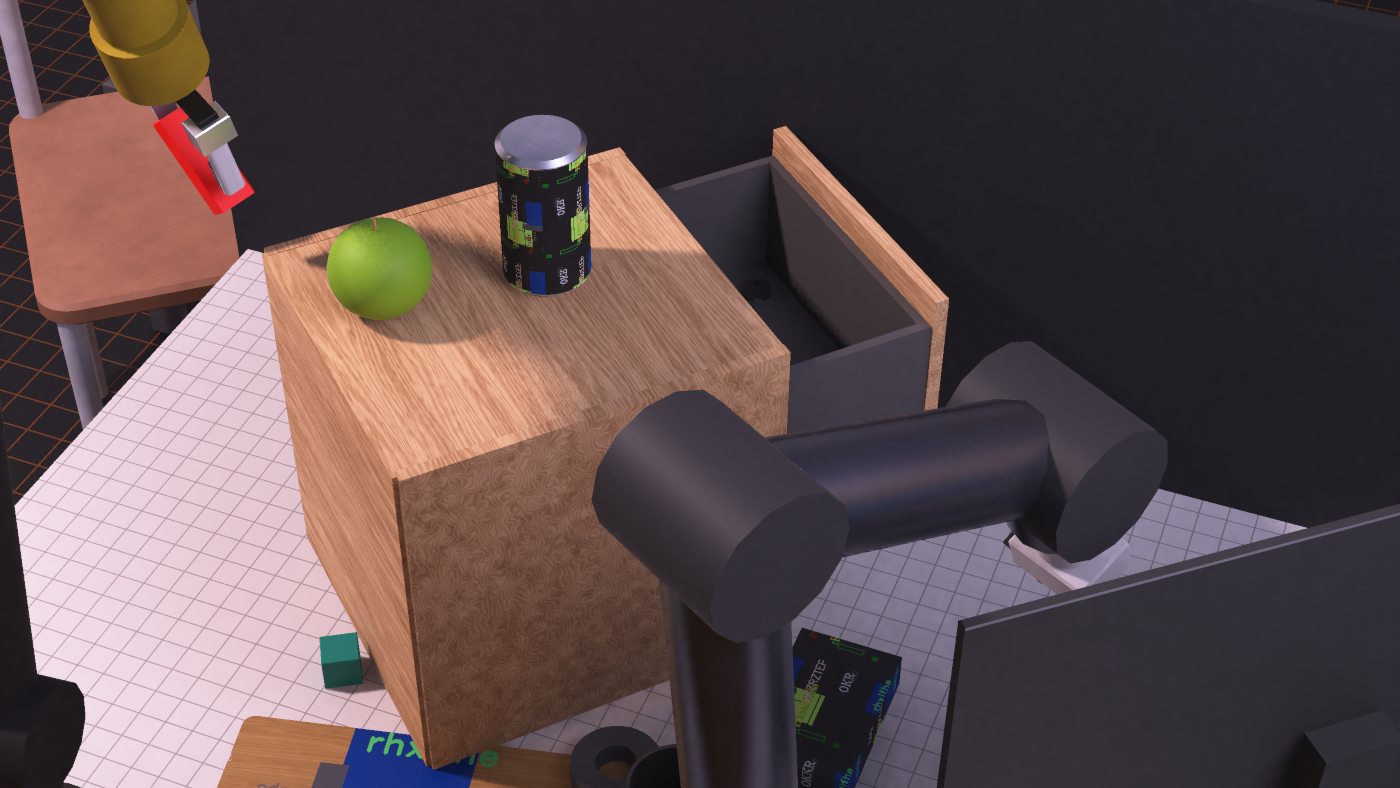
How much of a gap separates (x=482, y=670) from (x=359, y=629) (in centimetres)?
17.5

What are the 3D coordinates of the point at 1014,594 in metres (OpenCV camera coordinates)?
(0.262, 0.167, 1.780)

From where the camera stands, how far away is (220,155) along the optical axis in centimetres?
153.7

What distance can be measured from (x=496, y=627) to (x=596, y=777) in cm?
14.2

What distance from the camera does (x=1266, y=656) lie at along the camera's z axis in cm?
124.6

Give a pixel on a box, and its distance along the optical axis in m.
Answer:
[838, 706], 1.644 m

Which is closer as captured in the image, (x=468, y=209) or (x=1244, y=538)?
(x=468, y=209)

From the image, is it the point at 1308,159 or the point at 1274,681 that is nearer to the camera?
the point at 1274,681

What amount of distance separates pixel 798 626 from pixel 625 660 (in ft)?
0.540

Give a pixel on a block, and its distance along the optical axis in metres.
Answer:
[340,660], 1.680 metres

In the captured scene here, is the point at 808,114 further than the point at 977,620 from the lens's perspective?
Yes

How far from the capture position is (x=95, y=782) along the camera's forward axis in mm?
1625

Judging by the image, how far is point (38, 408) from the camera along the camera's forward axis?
2907mm

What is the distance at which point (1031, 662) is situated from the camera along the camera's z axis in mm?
1170

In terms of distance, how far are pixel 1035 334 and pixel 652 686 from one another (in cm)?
44.6

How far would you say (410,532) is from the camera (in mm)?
1468

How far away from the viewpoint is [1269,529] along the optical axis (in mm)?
1839

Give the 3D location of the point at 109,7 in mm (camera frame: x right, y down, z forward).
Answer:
(-394, -258, 1427)

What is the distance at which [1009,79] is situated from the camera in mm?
1671
